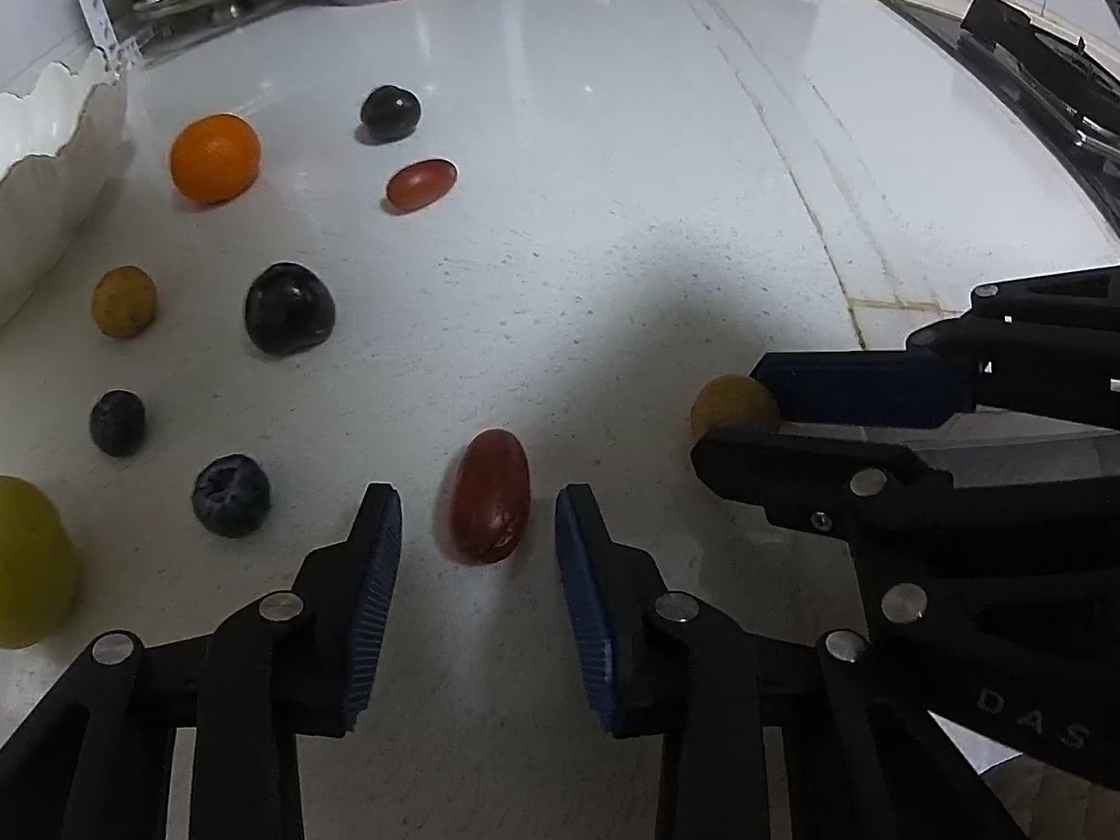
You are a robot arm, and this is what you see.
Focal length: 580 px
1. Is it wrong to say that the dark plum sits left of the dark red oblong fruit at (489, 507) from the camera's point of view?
no
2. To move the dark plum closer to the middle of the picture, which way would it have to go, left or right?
right
